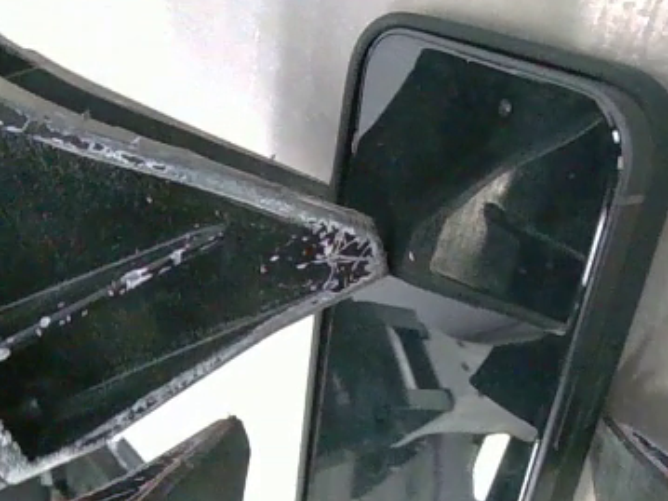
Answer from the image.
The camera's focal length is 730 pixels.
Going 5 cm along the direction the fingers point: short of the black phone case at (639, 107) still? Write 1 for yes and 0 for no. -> 0
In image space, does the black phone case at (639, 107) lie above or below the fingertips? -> The black phone case at (639, 107) appears above the fingertips in the photo.
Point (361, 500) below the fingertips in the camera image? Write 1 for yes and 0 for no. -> 1.
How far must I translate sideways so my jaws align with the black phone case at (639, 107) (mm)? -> 36 mm right, approximately.
